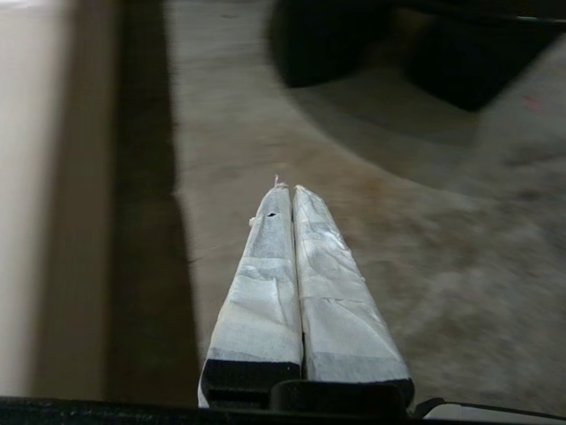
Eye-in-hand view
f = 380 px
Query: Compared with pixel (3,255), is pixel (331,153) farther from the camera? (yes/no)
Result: Yes
